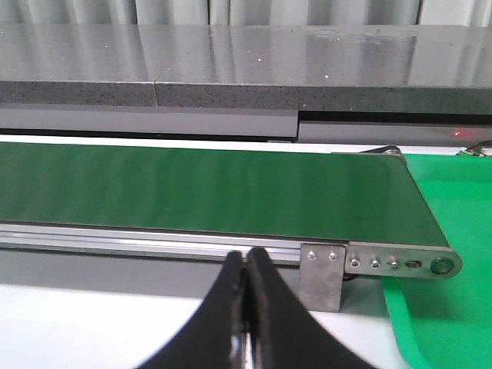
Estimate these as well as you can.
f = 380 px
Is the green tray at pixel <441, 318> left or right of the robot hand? right
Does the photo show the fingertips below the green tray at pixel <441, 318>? no
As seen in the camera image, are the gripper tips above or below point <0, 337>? above
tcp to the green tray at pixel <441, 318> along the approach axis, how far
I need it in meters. 0.149
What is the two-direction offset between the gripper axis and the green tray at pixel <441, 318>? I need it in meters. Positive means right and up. 0.154, -0.143
